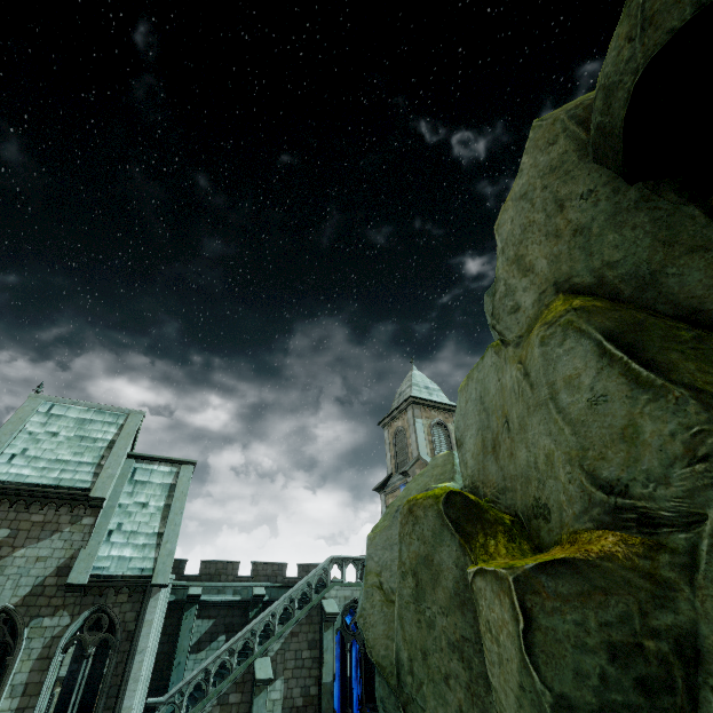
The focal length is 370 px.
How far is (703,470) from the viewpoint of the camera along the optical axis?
91.1 inches

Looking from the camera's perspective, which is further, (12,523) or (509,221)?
(12,523)

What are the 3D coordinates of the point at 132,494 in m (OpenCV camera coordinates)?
(-11.49, 7.08, 18.72)

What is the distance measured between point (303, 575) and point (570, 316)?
26881 millimetres

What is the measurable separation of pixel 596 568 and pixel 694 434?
3.56 feet

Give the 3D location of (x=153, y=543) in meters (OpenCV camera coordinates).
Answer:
(-9.48, 8.73, 17.13)

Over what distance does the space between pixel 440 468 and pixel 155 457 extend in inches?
648

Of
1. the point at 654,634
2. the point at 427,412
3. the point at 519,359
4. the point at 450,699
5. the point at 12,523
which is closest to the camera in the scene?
the point at 654,634

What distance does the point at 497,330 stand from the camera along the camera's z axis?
553cm

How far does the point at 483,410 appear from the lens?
5.76 metres

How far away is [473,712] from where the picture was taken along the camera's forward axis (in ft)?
10.8

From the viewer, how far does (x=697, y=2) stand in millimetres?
2853

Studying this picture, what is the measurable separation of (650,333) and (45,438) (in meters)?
23.6

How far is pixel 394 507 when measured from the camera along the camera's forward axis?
12.9 meters

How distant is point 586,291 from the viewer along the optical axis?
418cm

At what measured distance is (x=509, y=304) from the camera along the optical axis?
5.34 metres

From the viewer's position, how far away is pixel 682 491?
237cm

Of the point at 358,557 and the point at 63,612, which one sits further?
the point at 358,557

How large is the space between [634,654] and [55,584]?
66.2 ft

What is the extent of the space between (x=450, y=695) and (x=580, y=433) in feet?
9.20

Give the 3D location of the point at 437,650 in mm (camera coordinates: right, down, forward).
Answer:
(829, 2992, 3751)

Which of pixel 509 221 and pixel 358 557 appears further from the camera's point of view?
pixel 358 557

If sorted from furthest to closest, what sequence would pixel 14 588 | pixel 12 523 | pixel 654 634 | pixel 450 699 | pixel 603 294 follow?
pixel 12 523 → pixel 14 588 → pixel 603 294 → pixel 450 699 → pixel 654 634
